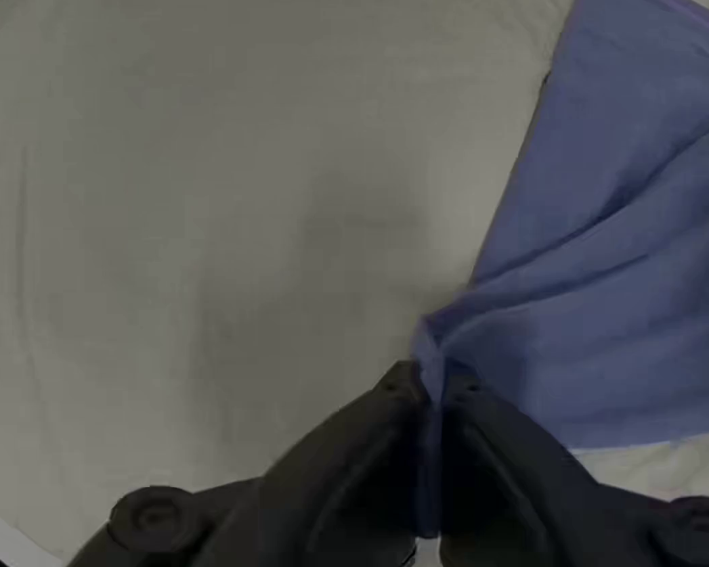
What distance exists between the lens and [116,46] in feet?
0.676

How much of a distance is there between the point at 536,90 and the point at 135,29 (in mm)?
275

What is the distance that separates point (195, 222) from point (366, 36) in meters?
0.134

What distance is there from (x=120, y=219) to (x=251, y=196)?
0.068 meters

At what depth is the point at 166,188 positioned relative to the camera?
162mm

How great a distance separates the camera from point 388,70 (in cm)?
17.2

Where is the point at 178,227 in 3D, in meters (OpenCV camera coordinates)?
(-0.077, -0.021, 0.158)

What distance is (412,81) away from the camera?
0.168 meters

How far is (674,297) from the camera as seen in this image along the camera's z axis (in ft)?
0.499

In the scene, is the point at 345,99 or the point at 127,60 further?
the point at 127,60

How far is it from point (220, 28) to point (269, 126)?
0.332ft

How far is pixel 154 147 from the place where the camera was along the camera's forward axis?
0.171 meters

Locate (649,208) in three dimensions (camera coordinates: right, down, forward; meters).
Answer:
(0.158, -0.035, 0.162)

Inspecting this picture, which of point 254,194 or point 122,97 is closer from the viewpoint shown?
point 254,194

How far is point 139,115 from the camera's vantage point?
18.0 cm

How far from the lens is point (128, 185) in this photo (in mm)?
165

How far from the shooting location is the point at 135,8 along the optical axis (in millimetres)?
222

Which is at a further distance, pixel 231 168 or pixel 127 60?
pixel 127 60

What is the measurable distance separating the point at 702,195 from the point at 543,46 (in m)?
0.135

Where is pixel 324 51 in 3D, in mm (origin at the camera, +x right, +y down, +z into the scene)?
(-21, -122, 180)

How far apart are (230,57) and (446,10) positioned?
0.133 metres
